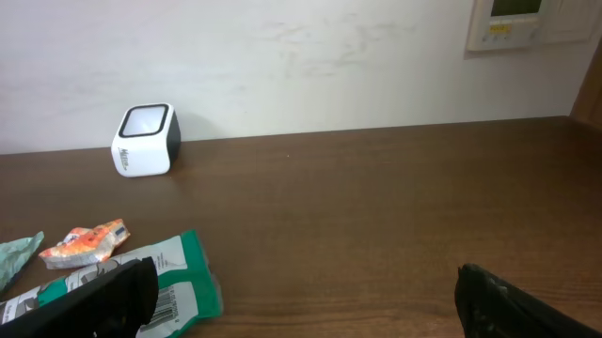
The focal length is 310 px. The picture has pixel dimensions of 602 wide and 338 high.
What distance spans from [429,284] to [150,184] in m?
0.425

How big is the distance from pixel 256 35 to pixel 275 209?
1.041 ft

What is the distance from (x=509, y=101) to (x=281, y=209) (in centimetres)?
51.6

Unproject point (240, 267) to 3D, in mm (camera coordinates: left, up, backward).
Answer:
(62, -106, -326)

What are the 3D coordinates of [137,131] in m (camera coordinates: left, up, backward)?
(0.271, 0.061, -0.513)

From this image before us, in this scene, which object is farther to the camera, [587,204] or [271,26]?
[271,26]

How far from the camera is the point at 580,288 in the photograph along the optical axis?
0.908 feet

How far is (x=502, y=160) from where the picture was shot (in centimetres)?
48.7

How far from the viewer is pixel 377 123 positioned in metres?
0.623

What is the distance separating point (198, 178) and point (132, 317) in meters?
0.431

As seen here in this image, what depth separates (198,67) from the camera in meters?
0.561

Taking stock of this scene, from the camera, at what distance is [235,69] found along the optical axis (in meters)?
0.564

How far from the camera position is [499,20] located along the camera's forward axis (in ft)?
1.680

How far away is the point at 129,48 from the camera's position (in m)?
0.542

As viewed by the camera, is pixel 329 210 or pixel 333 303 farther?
pixel 329 210

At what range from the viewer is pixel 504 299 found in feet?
0.238

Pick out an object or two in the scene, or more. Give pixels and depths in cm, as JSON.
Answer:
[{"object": "wall panel", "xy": [522, 23], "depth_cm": 51.7}, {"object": "scanner", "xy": [146, 140], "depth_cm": 49.5}, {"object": "green package", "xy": [174, 283], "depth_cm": 29.0}]
